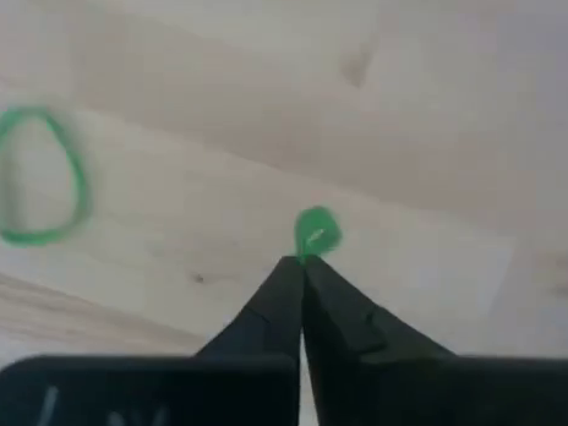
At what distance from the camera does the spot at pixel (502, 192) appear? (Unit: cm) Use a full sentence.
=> The spot at pixel (502, 192) appears at a camera distance of 18.8 centimetres.
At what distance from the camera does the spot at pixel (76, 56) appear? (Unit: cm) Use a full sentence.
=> The spot at pixel (76, 56) appears at a camera distance of 17.5 centimetres.
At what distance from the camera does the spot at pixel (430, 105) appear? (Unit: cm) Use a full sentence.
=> The spot at pixel (430, 105) appears at a camera distance of 18.1 centimetres.
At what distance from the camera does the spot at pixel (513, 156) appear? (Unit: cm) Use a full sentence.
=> The spot at pixel (513, 156) appears at a camera distance of 18.5 centimetres.
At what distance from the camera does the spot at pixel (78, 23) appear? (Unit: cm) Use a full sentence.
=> The spot at pixel (78, 23) appears at a camera distance of 17.2 centimetres.
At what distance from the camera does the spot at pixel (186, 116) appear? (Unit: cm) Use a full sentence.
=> The spot at pixel (186, 116) appears at a camera distance of 18.0 centimetres.
